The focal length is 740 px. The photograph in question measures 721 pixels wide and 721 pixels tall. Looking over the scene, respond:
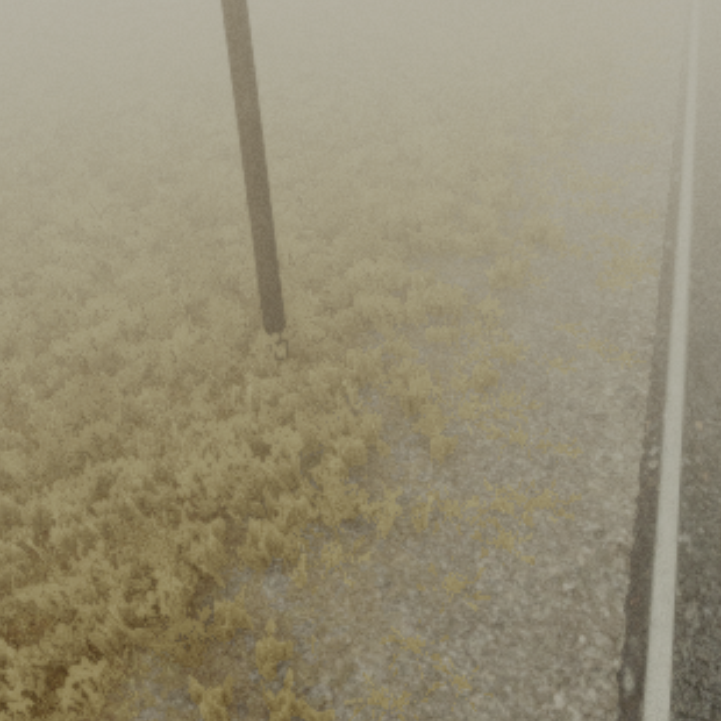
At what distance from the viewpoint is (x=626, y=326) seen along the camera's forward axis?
32.2ft

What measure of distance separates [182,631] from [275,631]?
0.88m

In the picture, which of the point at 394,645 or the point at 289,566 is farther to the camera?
the point at 289,566

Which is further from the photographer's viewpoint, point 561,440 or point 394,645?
point 561,440

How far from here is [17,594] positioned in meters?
6.57

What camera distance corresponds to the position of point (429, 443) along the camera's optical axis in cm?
816

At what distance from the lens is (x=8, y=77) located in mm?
20362

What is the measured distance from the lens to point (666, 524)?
7.02 m

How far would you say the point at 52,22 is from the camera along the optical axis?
26361 mm

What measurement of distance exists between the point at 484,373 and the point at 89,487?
456 centimetres

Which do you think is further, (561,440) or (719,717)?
(561,440)

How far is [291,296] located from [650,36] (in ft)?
53.3

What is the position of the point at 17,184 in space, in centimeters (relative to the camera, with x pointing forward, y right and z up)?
(1414, -679, 347)

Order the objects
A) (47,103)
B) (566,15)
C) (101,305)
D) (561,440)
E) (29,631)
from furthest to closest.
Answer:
1. (566,15)
2. (47,103)
3. (101,305)
4. (561,440)
5. (29,631)

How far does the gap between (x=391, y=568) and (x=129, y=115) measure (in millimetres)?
13953

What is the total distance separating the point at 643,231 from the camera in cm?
1189

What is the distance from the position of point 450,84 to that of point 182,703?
15786 millimetres

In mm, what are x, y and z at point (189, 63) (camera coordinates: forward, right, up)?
(20576, -4910, 8468)

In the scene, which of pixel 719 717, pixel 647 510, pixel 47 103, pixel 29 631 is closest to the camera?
pixel 719 717

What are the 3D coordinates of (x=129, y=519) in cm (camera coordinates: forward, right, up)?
(760, -240, -163)

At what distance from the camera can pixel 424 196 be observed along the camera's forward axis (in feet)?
40.4

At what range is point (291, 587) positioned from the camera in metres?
6.71

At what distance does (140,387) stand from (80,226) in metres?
4.67
